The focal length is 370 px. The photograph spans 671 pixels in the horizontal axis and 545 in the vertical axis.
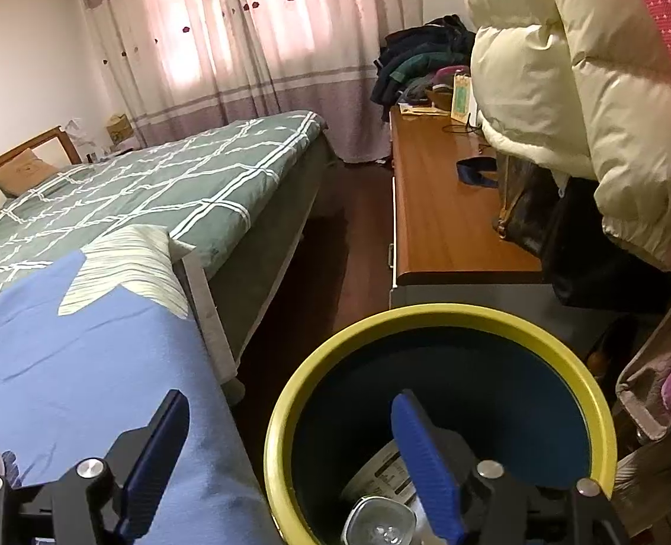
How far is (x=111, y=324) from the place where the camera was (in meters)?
0.248

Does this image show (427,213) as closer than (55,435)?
No

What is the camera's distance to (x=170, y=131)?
2.873 metres

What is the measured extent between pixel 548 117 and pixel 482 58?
0.092 m

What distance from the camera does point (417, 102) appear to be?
175.8 cm

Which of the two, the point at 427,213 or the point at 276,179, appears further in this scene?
the point at 276,179

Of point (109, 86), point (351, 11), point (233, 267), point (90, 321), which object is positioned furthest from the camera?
point (109, 86)

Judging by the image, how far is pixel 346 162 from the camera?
9.351 feet

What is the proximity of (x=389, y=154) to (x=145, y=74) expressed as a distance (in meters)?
2.240

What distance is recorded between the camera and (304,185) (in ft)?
5.171

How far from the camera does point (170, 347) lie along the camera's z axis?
0.226 metres

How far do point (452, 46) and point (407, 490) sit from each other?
2216mm

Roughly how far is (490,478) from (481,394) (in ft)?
0.847

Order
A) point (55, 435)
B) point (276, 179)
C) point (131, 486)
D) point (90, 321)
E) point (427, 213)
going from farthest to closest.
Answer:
point (276, 179) → point (427, 213) → point (90, 321) → point (55, 435) → point (131, 486)

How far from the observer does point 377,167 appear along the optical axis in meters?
2.841

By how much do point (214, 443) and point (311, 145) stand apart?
1.710m

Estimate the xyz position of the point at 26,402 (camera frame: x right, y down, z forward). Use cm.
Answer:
(-22.6, 9.2, 18.3)

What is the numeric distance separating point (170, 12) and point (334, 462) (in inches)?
133.58

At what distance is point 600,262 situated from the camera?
0.304 metres

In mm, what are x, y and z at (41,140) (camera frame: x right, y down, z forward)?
(-2288, -1149, 2067)

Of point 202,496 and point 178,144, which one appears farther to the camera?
point 178,144

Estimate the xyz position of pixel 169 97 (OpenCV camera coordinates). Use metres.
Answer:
(-1.403, -1.589, 2.711)

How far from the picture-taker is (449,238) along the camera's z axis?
0.628 meters
